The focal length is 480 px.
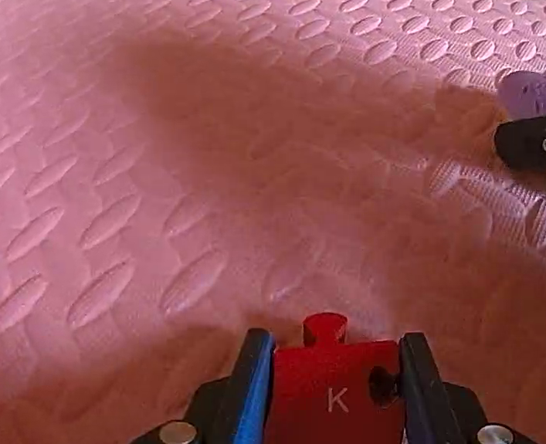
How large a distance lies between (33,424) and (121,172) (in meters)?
0.101

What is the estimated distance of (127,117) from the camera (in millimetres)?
205

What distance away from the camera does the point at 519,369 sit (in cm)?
12.1

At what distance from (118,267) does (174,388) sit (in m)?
0.047

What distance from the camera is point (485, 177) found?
17.3 cm

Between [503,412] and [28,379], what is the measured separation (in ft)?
0.453

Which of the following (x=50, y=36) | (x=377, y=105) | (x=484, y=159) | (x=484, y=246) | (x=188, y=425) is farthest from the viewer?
(x=50, y=36)

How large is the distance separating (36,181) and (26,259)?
0.041m

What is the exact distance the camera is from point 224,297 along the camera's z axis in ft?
0.471

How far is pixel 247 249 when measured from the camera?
155mm

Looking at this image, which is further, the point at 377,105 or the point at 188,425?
the point at 377,105

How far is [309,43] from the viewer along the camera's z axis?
24.1 cm

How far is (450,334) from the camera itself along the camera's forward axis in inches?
5.15

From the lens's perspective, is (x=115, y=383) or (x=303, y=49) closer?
(x=115, y=383)

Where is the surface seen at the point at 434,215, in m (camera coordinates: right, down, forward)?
(0.057, -0.002, 0.161)

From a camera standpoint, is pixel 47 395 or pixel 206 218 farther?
pixel 206 218

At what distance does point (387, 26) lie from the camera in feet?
0.837

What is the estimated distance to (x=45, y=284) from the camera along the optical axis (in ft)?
0.485

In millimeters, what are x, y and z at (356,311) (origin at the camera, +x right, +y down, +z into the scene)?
(24, 27, 138)

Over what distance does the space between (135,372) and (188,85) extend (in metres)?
0.141

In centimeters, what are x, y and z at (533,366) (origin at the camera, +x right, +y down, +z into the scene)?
(7.6, 4.3, 12.1)

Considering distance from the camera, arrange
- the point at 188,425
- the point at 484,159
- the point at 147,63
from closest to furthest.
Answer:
the point at 188,425 < the point at 484,159 < the point at 147,63

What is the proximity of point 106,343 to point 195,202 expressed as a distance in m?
0.060
